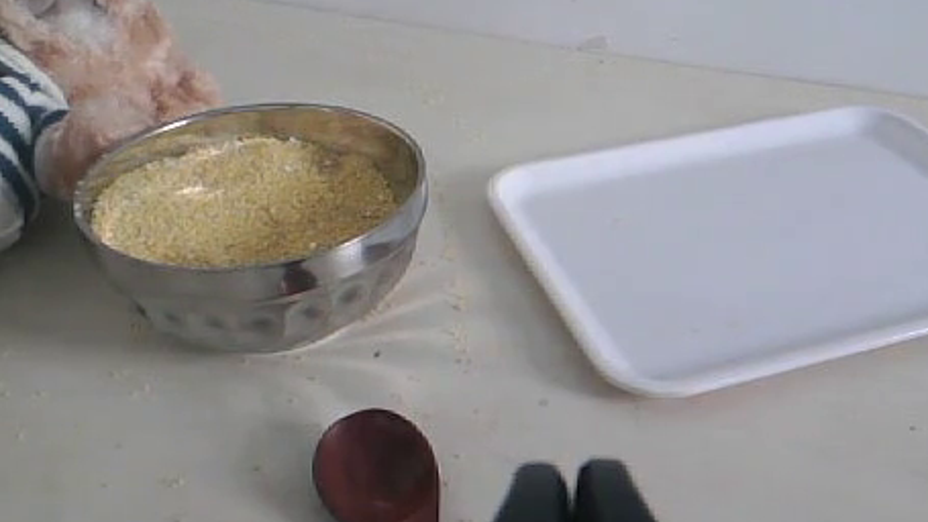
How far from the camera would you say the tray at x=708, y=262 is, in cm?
48.3 cm
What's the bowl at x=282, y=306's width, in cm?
12.7 cm
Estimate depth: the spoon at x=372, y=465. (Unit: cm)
36.0 cm
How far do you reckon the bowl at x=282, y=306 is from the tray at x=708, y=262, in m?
0.205 m
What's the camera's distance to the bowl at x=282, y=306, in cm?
37.4 cm
